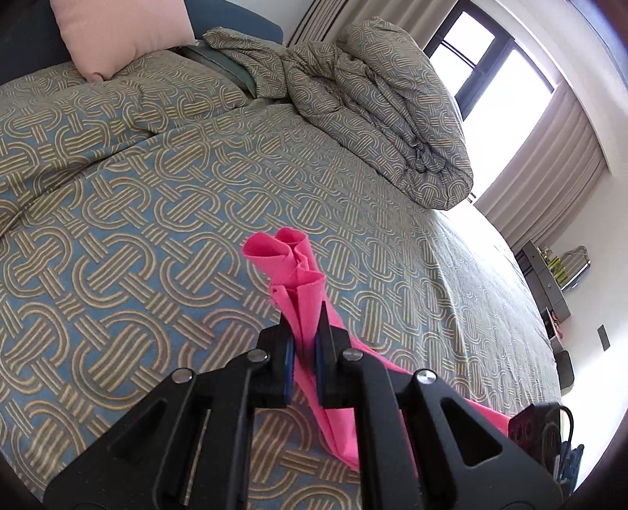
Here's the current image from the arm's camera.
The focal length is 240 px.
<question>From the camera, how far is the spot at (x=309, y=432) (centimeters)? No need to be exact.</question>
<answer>approximately 15 cm</answer>
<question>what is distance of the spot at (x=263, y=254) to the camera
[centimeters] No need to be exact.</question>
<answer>approximately 12 cm</answer>
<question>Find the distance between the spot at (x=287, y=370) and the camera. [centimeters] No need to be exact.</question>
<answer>approximately 7 cm</answer>
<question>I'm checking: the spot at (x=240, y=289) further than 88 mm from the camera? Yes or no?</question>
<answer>yes</answer>
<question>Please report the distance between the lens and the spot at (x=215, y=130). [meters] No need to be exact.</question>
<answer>approximately 0.34 m</answer>
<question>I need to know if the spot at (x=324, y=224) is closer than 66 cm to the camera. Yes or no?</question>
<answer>yes</answer>
